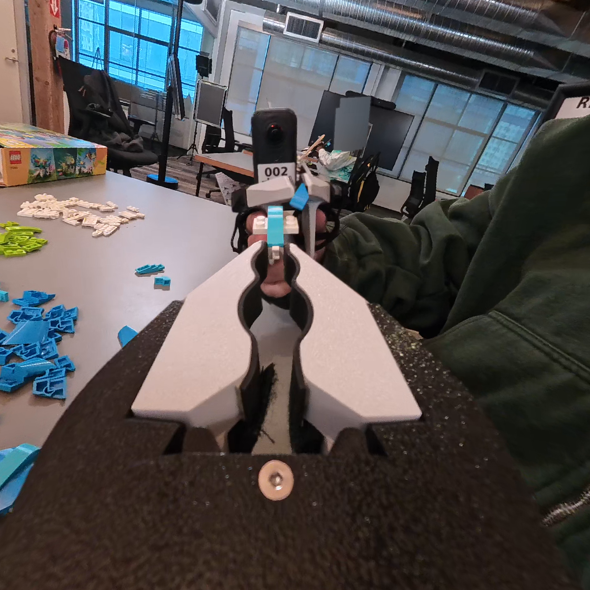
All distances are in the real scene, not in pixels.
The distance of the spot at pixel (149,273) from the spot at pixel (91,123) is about 250.6 cm.
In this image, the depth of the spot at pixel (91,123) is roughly 201.1 cm.
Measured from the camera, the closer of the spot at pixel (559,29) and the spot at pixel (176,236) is the spot at pixel (176,236).
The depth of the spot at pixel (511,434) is 21.8 cm.
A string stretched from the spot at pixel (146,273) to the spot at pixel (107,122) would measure 249.1 cm.
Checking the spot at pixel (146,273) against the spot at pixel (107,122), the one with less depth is the spot at pixel (146,273).
